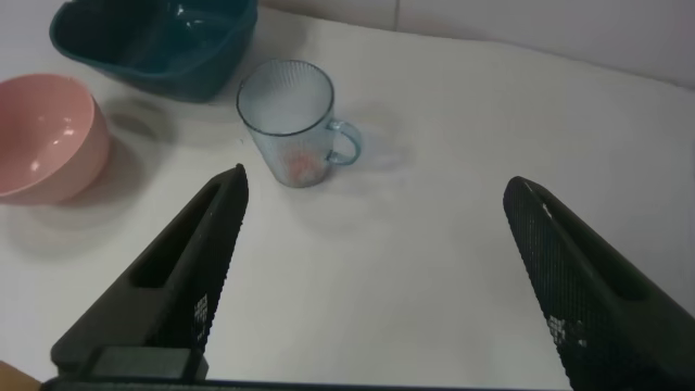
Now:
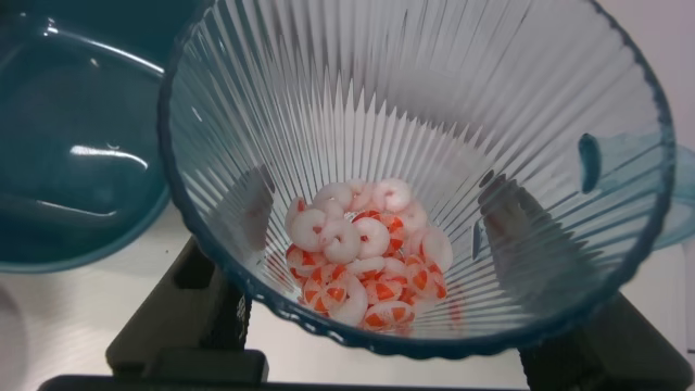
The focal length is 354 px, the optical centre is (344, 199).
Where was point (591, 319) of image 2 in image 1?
on the gripper
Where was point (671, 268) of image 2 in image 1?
[687, 120]
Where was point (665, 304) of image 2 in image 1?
[677, 149]
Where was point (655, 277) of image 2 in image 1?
[663, 127]
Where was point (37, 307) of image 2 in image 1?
[160, 138]
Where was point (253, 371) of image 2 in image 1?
on the gripper
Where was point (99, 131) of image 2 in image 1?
[195, 58]
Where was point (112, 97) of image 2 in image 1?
[203, 41]
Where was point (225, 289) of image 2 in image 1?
on the gripper
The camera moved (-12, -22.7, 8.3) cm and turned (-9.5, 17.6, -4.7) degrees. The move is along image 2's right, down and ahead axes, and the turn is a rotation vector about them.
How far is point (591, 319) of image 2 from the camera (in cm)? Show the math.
In image 1: it moves with the camera, so can't triangulate
Depth by eye ≈ 7.3 cm
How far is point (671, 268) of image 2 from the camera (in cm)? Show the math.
In image 1: (687, 120)
Lens distortion: small
With the camera's turn undone = (687, 120) rotated by (9.5, -17.6, 4.7) degrees = (535, 99)
Shift in y = 99 − 268 = -169 px
Pixels from centre = 99 − 199 = -100 px
Depth = (focal length × move down − pixels from centre × move ahead) ÷ shift = (354 × (-22.7) − (-100) × 8.3) ÷ (-169) = (-8035.8 − (-830)) ÷ (-169) = -7205.8 ÷ (-169) = 42.6 cm
